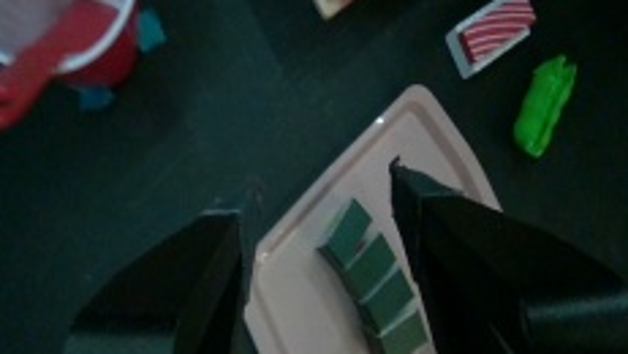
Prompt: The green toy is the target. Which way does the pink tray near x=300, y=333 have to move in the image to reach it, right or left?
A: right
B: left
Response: A: right

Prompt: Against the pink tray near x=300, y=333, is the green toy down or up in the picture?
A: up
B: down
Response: A: up

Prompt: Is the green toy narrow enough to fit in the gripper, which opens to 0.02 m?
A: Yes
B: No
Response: B: No

